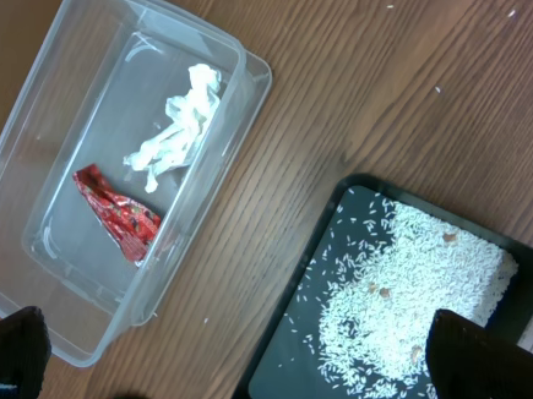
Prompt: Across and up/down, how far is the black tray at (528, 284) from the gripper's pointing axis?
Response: Right by 25.4cm and down by 15.1cm.

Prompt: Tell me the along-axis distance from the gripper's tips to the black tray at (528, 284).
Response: 20.6cm.

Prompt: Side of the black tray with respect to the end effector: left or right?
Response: Right.

